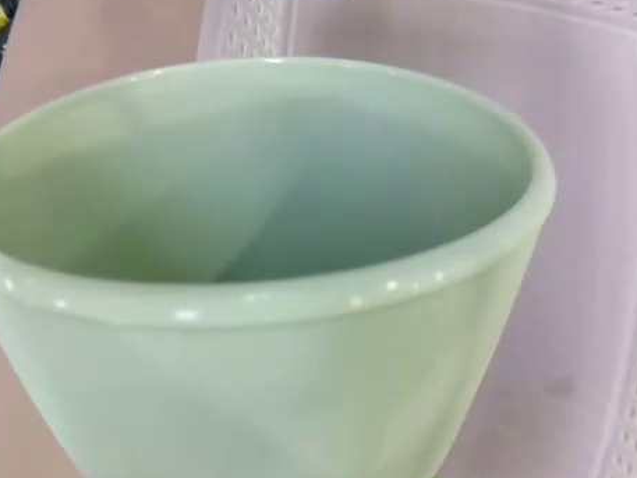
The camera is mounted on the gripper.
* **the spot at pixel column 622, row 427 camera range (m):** 0.209
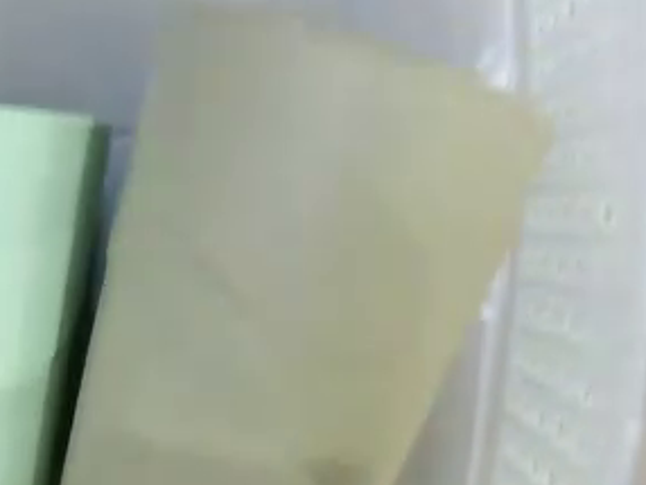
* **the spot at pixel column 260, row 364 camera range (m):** 0.135
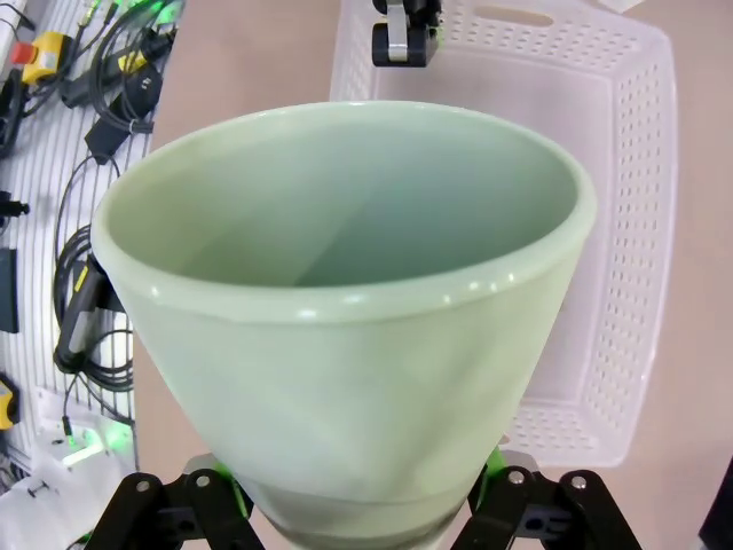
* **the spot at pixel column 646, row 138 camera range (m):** 0.221
